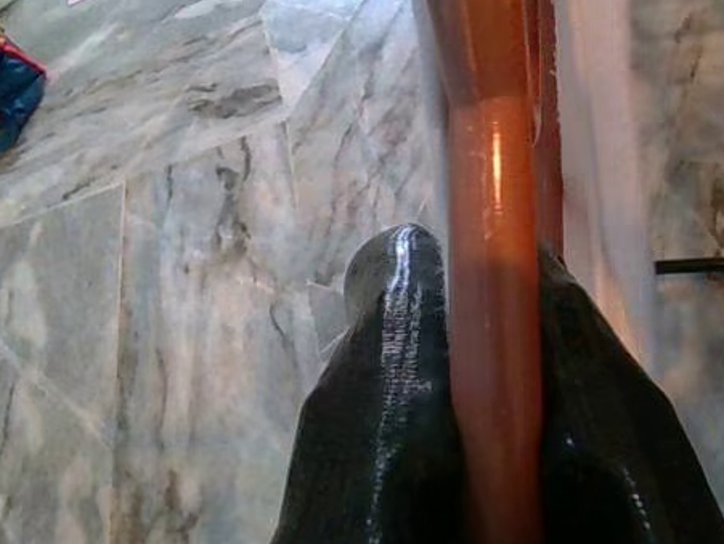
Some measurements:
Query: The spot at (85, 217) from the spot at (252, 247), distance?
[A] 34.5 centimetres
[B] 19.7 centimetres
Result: A
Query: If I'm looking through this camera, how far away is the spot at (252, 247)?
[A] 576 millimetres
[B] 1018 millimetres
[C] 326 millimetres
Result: B
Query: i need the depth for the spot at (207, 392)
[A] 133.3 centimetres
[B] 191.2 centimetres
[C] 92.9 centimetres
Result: C
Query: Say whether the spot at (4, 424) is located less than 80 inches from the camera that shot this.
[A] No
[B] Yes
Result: B
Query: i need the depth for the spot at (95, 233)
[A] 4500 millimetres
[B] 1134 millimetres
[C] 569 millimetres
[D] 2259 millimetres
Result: B
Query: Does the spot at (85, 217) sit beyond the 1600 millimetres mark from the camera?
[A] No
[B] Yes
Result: A
